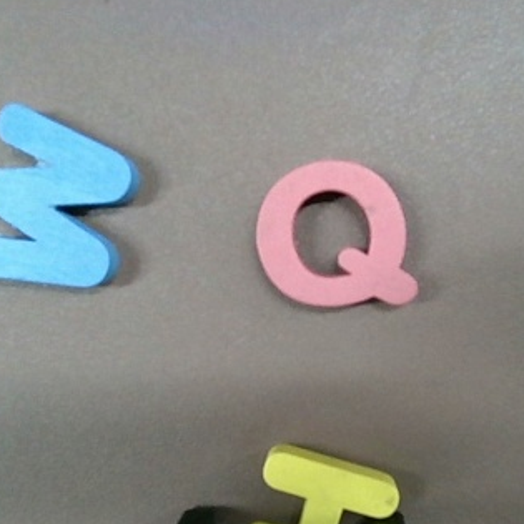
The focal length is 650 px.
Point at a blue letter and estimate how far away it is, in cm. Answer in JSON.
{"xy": [79, 172], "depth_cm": 13.9}
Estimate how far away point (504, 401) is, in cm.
15.0
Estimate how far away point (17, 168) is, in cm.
13.9
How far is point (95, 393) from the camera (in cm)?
15.1
